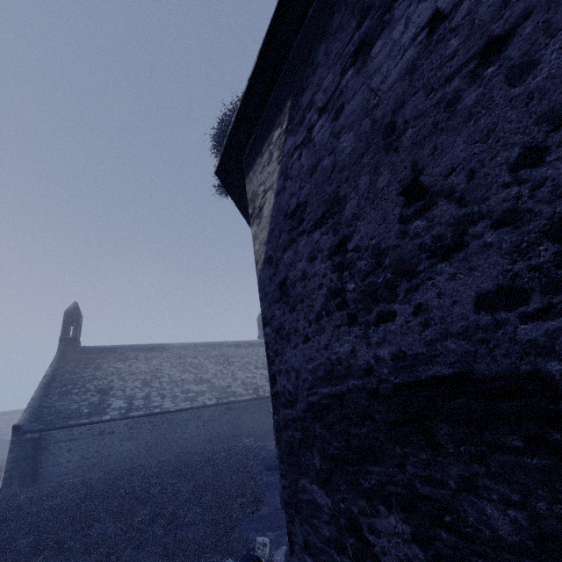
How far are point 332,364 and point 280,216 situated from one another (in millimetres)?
2382

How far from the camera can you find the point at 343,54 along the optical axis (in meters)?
3.21

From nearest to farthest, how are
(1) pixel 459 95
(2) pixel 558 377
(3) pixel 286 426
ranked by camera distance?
(2) pixel 558 377, (1) pixel 459 95, (3) pixel 286 426

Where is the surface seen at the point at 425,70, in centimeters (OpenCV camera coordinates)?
(116, -170, 227)

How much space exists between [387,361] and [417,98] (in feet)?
7.23

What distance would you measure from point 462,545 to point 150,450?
2163 cm

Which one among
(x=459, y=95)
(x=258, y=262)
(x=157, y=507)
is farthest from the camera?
(x=157, y=507)

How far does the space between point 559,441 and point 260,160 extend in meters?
5.19

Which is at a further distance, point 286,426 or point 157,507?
point 157,507

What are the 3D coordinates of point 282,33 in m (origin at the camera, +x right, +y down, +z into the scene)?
(0.02, -3.49, 3.97)

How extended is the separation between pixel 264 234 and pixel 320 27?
9.45 feet

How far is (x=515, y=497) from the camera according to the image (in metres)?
1.63

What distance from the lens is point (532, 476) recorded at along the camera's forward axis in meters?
1.56

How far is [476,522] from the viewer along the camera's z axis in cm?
179

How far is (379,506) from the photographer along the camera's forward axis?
241 centimetres

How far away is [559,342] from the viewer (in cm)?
150

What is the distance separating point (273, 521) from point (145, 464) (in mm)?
11154

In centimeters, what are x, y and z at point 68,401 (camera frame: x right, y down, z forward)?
(-1424, 808, 1880)

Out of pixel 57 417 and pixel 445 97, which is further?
pixel 57 417

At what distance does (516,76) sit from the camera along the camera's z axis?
1.72 meters

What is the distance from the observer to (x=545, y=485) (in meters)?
1.52

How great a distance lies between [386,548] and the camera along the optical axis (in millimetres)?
2332

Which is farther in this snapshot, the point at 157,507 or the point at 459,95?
the point at 157,507
